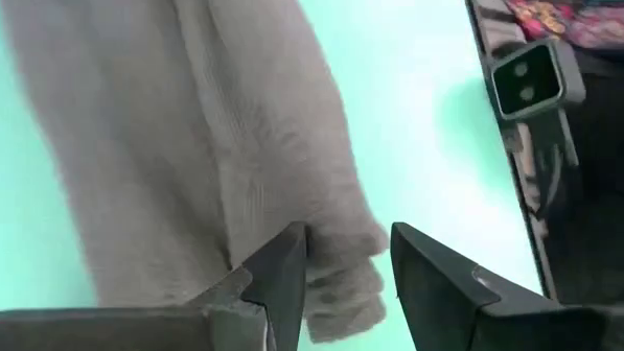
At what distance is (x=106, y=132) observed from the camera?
146 mm

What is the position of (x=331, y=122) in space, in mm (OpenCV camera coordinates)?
(8, -20, 129)

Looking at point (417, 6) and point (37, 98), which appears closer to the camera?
point (37, 98)

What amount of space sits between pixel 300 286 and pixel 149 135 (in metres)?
0.106

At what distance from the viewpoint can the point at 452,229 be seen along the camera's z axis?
213 mm

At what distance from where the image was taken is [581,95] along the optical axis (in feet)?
0.712

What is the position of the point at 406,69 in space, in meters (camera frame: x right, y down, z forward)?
(0.066, -0.074, 0.237)

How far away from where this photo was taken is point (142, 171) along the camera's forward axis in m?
0.147

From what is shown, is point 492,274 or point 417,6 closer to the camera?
point 492,274

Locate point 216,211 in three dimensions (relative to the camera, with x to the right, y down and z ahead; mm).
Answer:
(-44, 17, 156)

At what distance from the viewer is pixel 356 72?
0.218m

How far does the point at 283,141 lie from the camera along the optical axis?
0.125m

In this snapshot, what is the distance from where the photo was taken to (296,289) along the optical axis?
0.084 meters

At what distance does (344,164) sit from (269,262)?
5.8cm

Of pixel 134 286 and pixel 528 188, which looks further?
pixel 528 188

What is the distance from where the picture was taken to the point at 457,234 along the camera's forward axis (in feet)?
0.701

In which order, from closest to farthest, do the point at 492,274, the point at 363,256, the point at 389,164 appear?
the point at 492,274, the point at 363,256, the point at 389,164

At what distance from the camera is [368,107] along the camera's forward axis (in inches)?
8.41

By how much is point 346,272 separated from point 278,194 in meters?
0.037

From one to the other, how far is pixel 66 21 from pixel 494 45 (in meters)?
0.296

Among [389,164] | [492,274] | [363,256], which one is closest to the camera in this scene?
[492,274]

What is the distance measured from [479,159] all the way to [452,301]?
0.201 m

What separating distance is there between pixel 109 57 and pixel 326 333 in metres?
0.151
